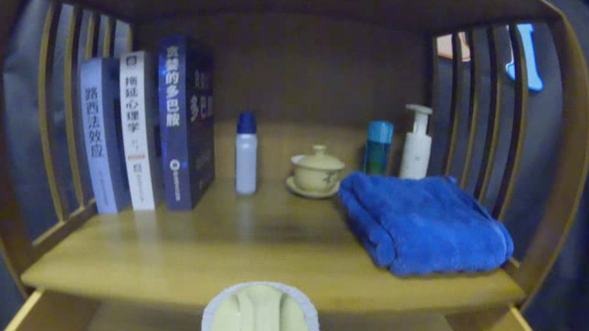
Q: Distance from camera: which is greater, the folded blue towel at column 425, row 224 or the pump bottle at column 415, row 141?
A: the pump bottle
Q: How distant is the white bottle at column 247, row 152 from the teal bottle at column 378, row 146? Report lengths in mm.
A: 195 millimetres
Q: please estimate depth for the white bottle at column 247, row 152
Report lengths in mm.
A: 430 millimetres
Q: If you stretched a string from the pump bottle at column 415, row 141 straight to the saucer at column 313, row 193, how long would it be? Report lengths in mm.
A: 192 millimetres
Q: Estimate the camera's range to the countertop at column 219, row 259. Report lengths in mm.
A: 261 millimetres
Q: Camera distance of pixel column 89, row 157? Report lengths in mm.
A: 330 millimetres
